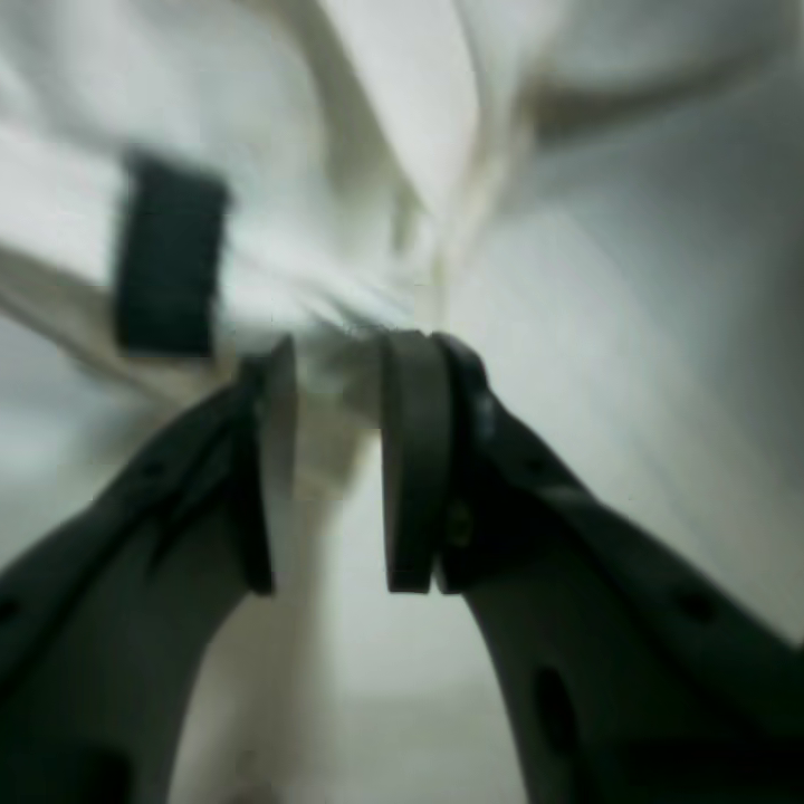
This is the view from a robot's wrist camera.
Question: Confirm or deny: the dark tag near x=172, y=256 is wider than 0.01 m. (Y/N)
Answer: Y

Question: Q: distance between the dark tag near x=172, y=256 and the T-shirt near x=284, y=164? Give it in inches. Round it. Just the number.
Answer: 1

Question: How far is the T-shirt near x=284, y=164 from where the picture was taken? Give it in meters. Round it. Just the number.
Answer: 0.12

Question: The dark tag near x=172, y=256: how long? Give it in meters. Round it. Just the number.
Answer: 0.04

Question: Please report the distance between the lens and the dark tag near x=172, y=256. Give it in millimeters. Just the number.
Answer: 121

